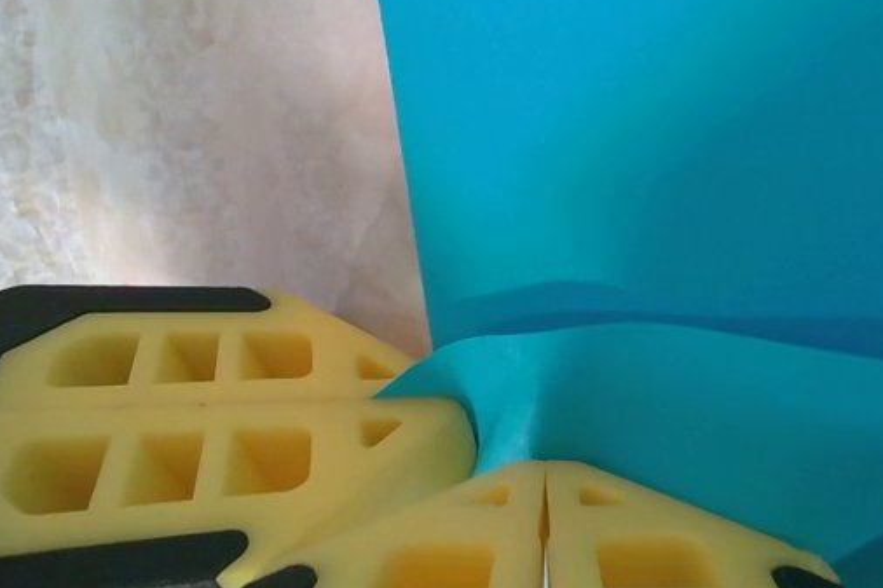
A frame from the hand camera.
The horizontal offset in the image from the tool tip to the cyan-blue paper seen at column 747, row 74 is 2.0 cm right.
